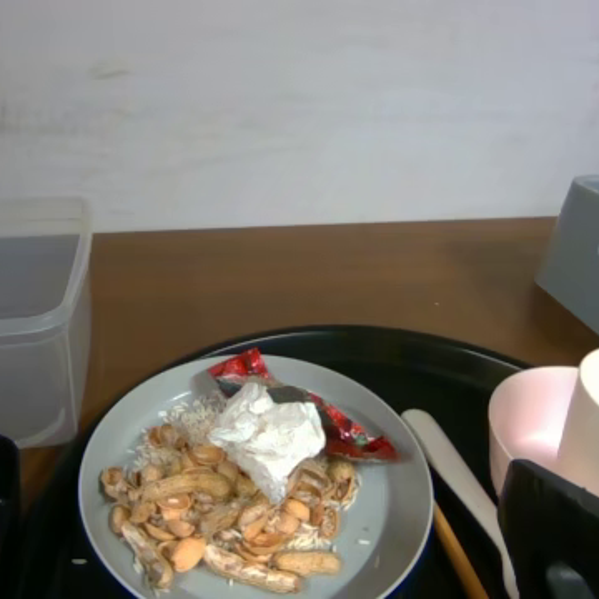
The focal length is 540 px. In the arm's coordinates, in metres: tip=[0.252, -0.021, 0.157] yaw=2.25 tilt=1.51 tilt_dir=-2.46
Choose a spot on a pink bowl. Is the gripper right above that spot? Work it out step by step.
Pink bowl: pixel (531, 396)
Going straight down, the gripper lands: below the picture
Offset right in the picture: about 0.165 m
Offset up in the picture: about 0.173 m
Picture right, in the arm's axes = (cos(yaw), sin(yaw)) = (cos(2.25), sin(2.25)) = (-0.628, 0.778)
Picture up, in the arm's axes = (-sin(yaw), cos(yaw)) = (-0.778, -0.628)
Move = offset right * picture right + offset up * picture up = 0.165 * (-0.628, 0.778) + 0.173 * (-0.778, -0.628) = (-0.238, 0.020) m
Goal = tip + move = (0.252, -0.021) + (-0.238, 0.020) = (0.014, -0.001) m
Distance to move = sqrt((-0.238)^2 + 0.020^2) = 0.239 m
Lined up (within 0.02 m)? 0.239 >= 0.02, so no
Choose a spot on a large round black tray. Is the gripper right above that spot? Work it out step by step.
Large round black tray: pixel (431, 373)
Going straight down, the gripper lands: below the picture
Offset right in the picture: about 0.138 m
Offset up in the picture: about 0.247 m
Picture right, in the arm's axes = (cos(yaw), sin(yaw)) = (cos(2.25), sin(2.25)) = (-0.628, 0.778)
Picture up, in the arm's axes = (-sin(yaw), cos(yaw)) = (-0.778, -0.628)
Move = offset right * picture right + offset up * picture up = 0.138 * (-0.628, 0.778) + 0.247 * (-0.778, -0.628) = (-0.279, -0.048) m
Goal = tip + move = (0.252, -0.021) + (-0.279, -0.048) = (-0.027, -0.069) m
Distance to move = sqrt((-0.279)^2 + (-0.048)^2) = 0.283 m
Lined up (within 0.02 m)? 0.283 >= 0.02, so no
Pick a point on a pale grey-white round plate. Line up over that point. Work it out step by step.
Pale grey-white round plate: pixel (386, 521)
Going straight down, the gripper lands: below the picture
Offset right in the picture: about 0.077 m
Offset up in the picture: about 0.119 m
Picture right, in the arm's axes = (cos(yaw), sin(yaw)) = (cos(2.25), sin(2.25)) = (-0.628, 0.778)
Picture up, in the arm's axes = (-sin(yaw), cos(yaw)) = (-0.778, -0.628)
Move = offset right * picture right + offset up * picture up = 0.077 * (-0.628, 0.778) + 0.119 * (-0.778, -0.628) = (-0.141, -0.015) m
Goal = tip + move = (0.252, -0.021) + (-0.141, -0.015) = (0.111, -0.036) m
Distance to move = sqrt((-0.141)^2 + (-0.015)^2) = 0.142 m
Lined up before moving (within 0.02 m)? 0.142 >= 0.02, so no
